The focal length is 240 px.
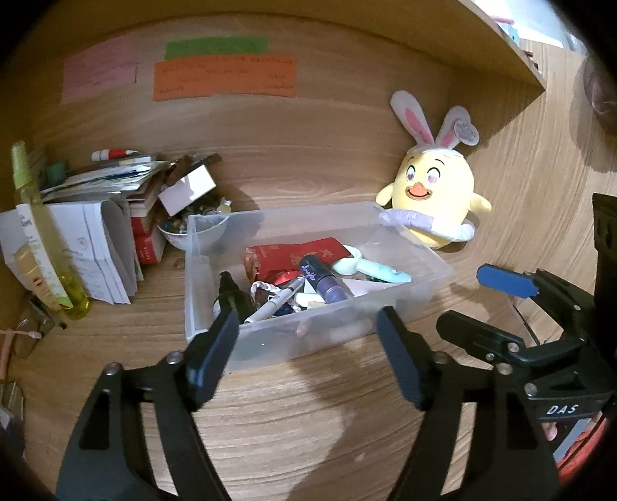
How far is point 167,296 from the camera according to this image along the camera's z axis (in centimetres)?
24.2

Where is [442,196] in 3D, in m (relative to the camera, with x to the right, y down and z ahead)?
(0.202, -0.081, 0.312)

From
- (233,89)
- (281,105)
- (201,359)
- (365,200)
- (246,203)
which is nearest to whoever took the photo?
(201,359)

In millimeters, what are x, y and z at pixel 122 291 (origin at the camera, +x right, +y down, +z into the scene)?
(-210, 47, 205)

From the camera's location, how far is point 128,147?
0.25 meters

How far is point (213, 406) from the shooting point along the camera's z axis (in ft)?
0.51

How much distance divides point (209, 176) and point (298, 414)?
0.899 ft

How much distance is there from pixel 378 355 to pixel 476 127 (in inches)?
16.43

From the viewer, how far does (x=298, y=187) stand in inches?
15.33

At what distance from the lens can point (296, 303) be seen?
0.24 metres

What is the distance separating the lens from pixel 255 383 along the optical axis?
0.594 ft

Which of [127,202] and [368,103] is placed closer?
[127,202]

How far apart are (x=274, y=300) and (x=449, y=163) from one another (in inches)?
12.83

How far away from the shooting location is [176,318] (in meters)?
0.22

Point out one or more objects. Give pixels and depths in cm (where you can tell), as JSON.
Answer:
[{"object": "clear rectangular plastic bin", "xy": [332, 332]}, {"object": "tall yellow-green spray bottle", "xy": [42, 235]}, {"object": "slim white pen", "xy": [276, 303], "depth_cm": 20.7}, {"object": "red printed packet", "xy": [297, 253]}, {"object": "small dark dropper bottle", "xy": [231, 295], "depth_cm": 22.3}, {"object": "wood-grain desk", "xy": [309, 405], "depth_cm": 17.0}]

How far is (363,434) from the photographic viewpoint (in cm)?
14.9

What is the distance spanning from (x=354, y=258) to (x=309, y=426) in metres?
0.20

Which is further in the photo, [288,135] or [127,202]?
[288,135]
